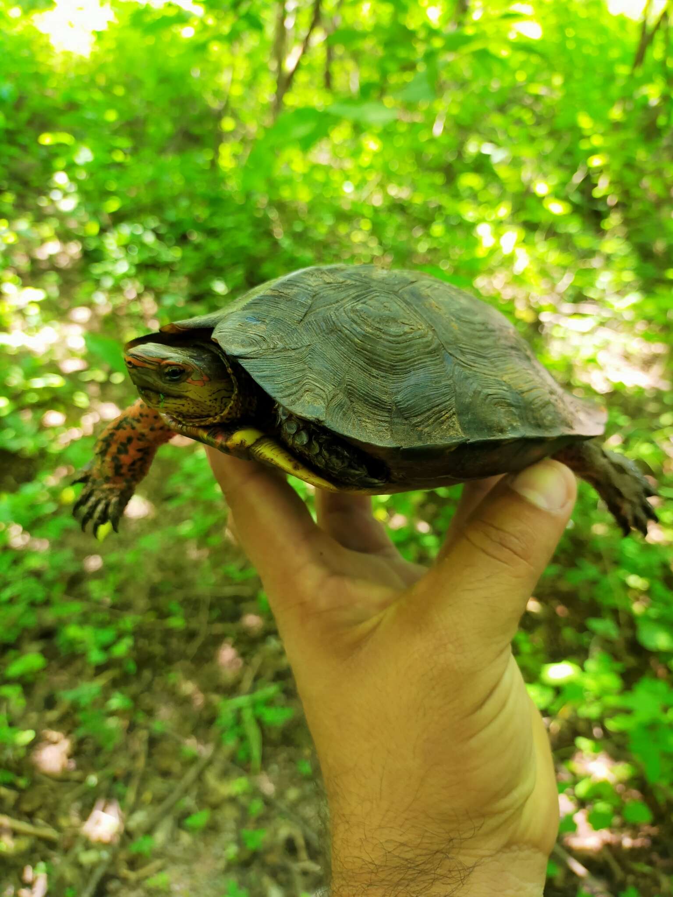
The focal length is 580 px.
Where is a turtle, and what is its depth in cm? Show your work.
Pixel: (357, 395)
Edge pixels: (133, 381), (604, 413)
Size in the image = √((604 − 133)² + (413 − 381)²) = 472 px
Real size ≈ 15.7 cm
Depth = focal length × real size / size in the image = 580 × 15.7 / 472 = 19.3 cm
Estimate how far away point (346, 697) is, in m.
0.184
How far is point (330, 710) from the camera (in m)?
0.187
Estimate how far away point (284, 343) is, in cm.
18.4
